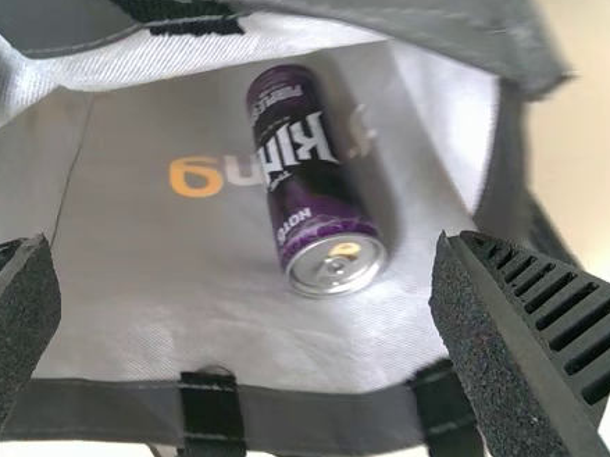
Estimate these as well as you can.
viewer distance to pixel (142, 454): 35.6 cm.
viewer distance to pixel (343, 406): 28.8 cm.
viewer distance to pixel (260, 118): 34.4 cm.
viewer distance to pixel (421, 234): 31.5 cm.
viewer distance to pixel (34, 84): 16.7 cm.
viewer distance to pixel (286, 204): 30.0 cm.
